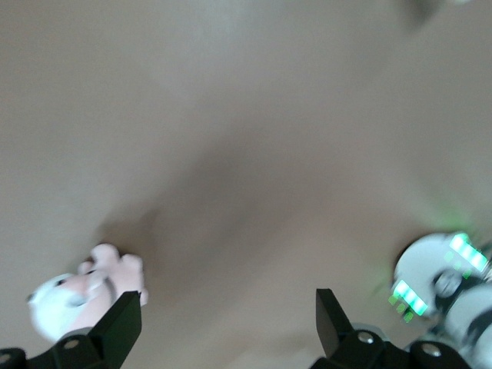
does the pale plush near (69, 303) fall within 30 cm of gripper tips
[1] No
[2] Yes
1
